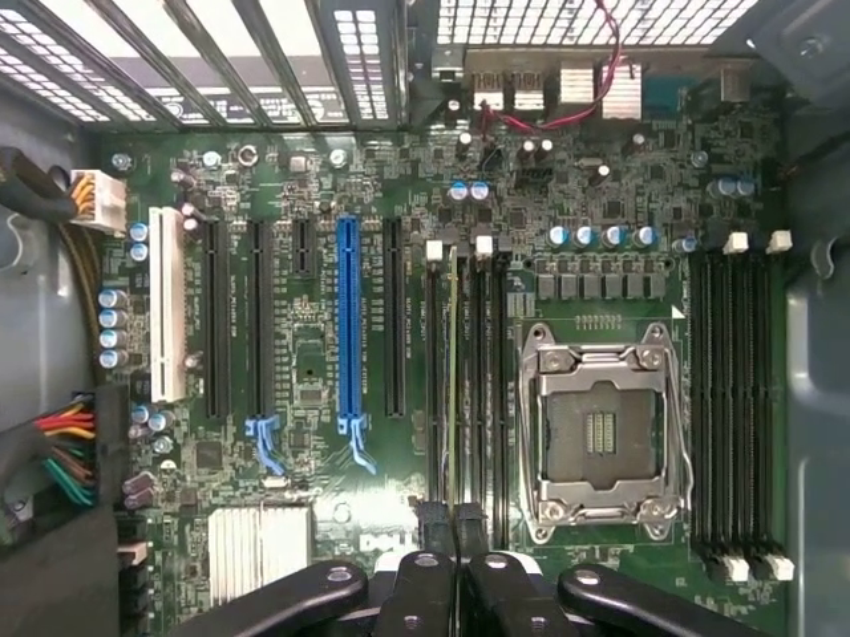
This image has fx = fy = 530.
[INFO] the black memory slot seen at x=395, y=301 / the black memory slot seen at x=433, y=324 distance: 0.02 m
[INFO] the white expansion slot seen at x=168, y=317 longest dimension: 0.08 m
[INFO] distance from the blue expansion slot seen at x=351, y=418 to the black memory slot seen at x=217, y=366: 0.06 m
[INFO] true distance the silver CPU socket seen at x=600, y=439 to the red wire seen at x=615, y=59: 0.16 m
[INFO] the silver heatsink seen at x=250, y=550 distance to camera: 0.23 m
